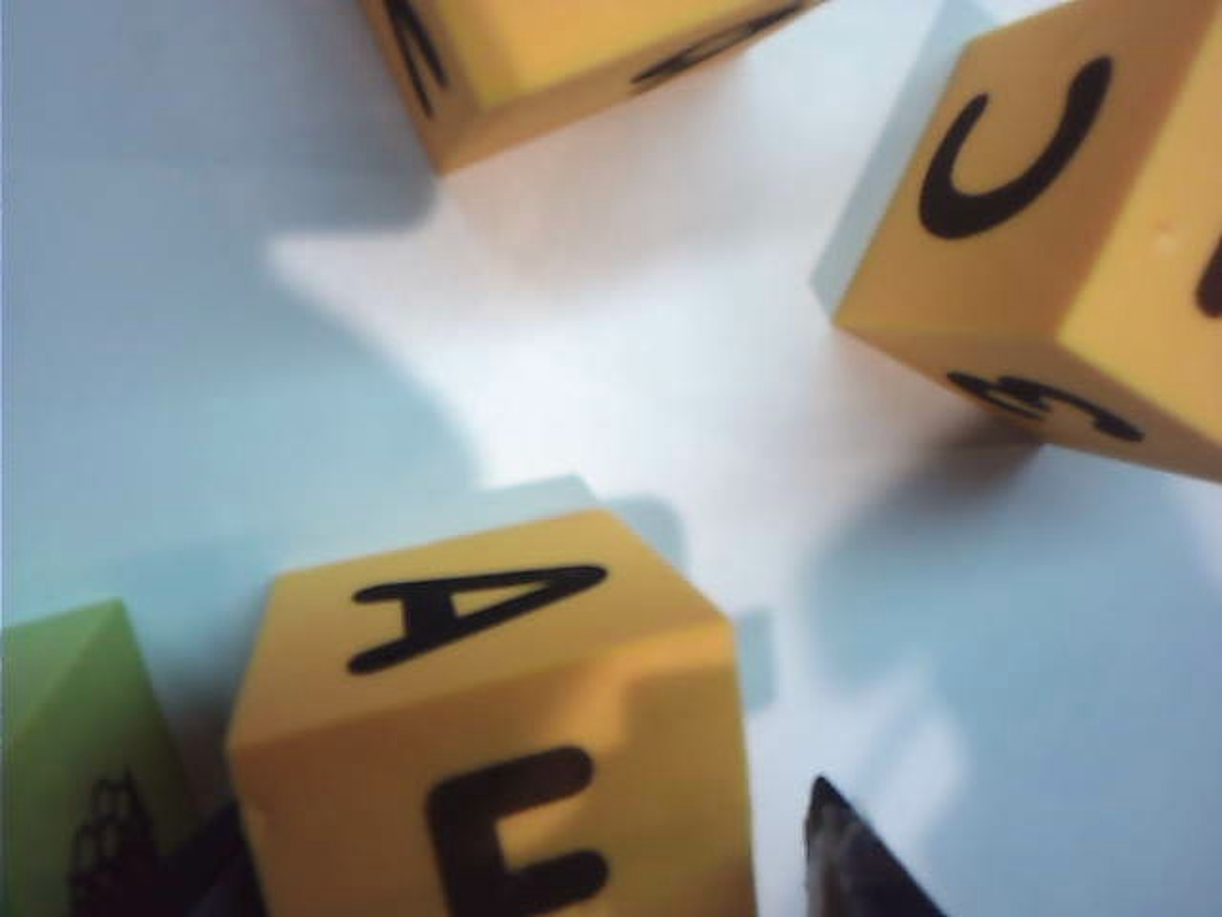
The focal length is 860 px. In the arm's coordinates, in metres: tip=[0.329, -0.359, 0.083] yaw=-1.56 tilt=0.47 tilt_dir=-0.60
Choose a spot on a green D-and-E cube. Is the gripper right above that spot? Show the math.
Green D-and-E cube: at (100, 807)
Where the gripper would land: (542, 808)
Offset right in the picture ≈ -0.046 m
Offset up in the picture ≈ -0.001 m
Picture right, in the arm's axes = (cos(yaw), sin(yaw)) = (cos(-1.56), sin(-1.56)) = (0.011, -1.000)
Picture up, in the arm's axes = (-sin(yaw), cos(yaw)) = (1.000, 0.011)
Move = offset right * picture right + offset up * picture up = -0.046 * (0.011, -1.000) + (-0.001) * (1.000, 0.011) = (-0.002, 0.046) m
New position = tip + move = (0.329, -0.359) + (-0.002, 0.046) = (0.327, -0.313) m
Distance to move = sqrt((-0.002)^2 + 0.046^2) = 0.046 m
Lined up (within 0.02 m)? 0.046 >= 0.02, so no
